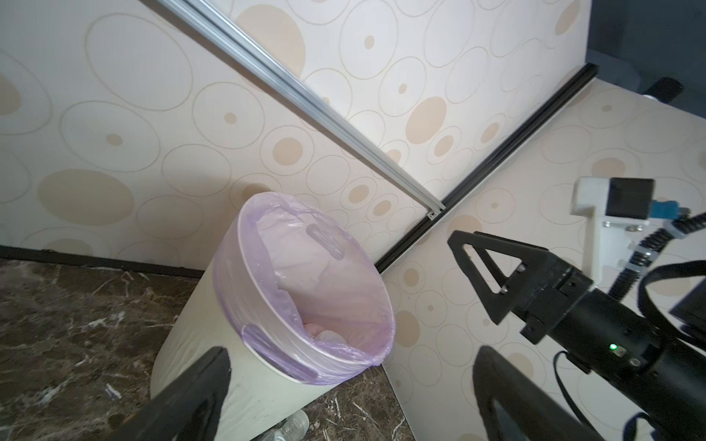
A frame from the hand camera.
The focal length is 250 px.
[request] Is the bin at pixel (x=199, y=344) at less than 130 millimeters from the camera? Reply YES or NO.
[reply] NO
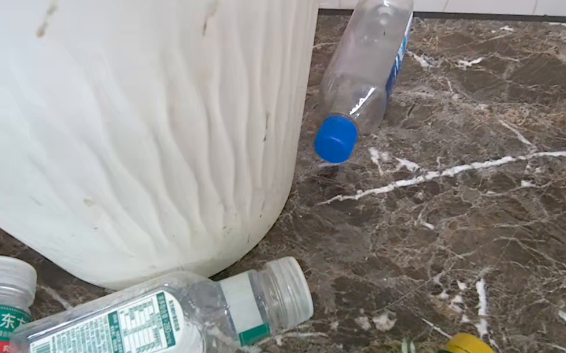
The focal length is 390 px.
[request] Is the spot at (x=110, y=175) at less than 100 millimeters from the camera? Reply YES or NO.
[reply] NO
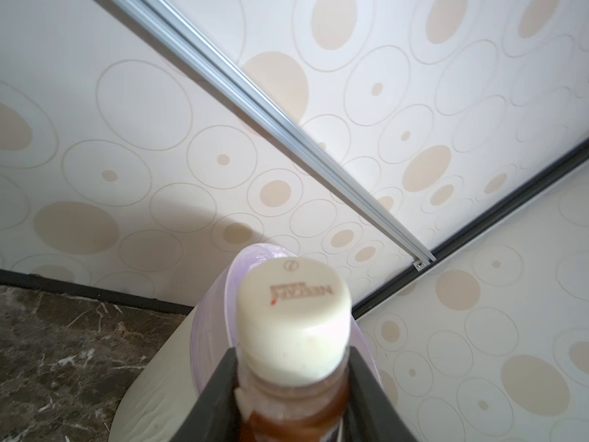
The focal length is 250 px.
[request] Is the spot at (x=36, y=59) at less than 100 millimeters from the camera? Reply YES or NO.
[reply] NO
